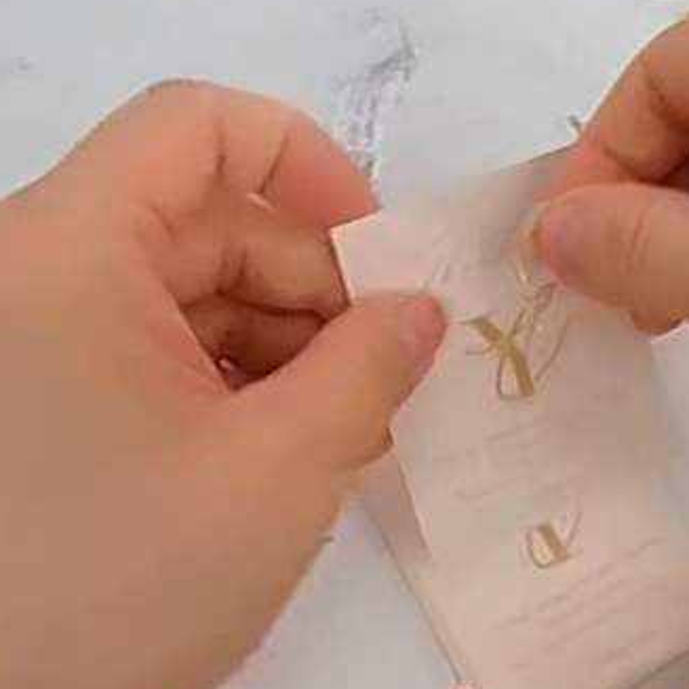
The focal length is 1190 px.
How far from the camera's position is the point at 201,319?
233 millimetres

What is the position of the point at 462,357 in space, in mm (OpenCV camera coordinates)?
(24, 3, 243)

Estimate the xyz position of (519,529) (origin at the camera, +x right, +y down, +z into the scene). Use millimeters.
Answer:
(40, 42, 267)

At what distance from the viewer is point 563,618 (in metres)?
0.261

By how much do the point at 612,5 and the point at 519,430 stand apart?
0.450 ft

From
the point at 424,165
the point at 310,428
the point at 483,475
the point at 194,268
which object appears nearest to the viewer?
the point at 310,428

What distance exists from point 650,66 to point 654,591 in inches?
4.66

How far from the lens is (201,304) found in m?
0.233

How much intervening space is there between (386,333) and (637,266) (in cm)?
5.1

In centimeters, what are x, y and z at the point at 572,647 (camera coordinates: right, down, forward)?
(5.0, 6.7, 25.9)

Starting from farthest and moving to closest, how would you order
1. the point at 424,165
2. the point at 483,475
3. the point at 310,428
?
the point at 424,165, the point at 483,475, the point at 310,428

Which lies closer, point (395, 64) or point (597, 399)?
point (597, 399)

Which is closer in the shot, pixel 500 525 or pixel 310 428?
pixel 310 428

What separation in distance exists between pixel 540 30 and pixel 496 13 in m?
0.014

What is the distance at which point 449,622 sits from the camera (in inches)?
10.39

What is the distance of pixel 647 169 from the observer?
0.212m

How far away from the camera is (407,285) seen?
233mm

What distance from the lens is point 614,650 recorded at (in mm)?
257

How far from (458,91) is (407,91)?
1.4cm

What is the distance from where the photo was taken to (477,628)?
0.861ft

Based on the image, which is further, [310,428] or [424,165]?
[424,165]

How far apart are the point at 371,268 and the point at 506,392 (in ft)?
0.137

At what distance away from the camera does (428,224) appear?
0.231 metres
